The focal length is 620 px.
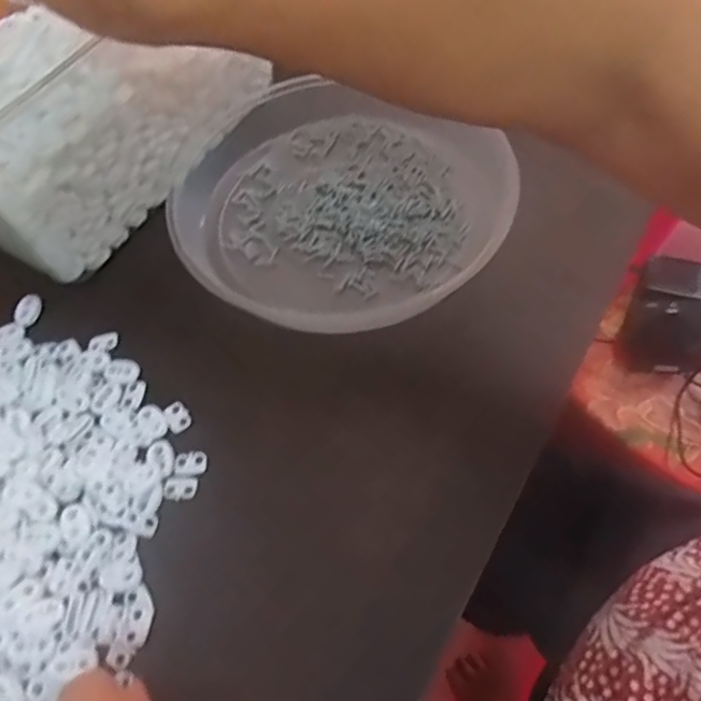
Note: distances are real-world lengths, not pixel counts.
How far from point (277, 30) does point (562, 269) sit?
27.6cm

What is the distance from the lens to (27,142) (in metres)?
0.374

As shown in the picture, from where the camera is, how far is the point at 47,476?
0.360 metres

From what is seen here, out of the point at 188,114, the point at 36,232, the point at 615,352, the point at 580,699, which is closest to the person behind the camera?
the point at 580,699

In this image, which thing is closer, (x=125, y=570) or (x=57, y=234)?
(x=125, y=570)

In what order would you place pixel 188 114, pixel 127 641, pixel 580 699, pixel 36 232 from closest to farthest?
pixel 127 641 → pixel 580 699 → pixel 36 232 → pixel 188 114

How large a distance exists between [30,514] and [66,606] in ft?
0.186

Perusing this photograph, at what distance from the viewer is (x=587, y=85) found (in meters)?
0.243

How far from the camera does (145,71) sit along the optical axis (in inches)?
16.20

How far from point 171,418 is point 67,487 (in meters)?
0.069

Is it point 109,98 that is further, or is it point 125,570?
point 109,98

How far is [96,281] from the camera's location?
450 mm

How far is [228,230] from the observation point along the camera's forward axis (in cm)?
45.5

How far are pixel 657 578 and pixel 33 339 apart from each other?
1.433ft

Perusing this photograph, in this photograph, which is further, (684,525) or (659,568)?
(684,525)

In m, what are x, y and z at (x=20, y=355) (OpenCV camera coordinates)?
(-0.218, 0.003, 0.413)

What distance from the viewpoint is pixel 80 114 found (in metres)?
0.383

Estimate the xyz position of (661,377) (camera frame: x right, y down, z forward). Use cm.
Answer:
(35.6, 3.1, 71.4)

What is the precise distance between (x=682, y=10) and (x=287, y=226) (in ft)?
0.931

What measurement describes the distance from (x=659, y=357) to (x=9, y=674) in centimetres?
67.9

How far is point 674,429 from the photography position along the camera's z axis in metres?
0.679

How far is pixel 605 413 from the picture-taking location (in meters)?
0.703

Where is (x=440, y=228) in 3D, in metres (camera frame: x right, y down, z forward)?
(0.063, -0.086, 0.441)
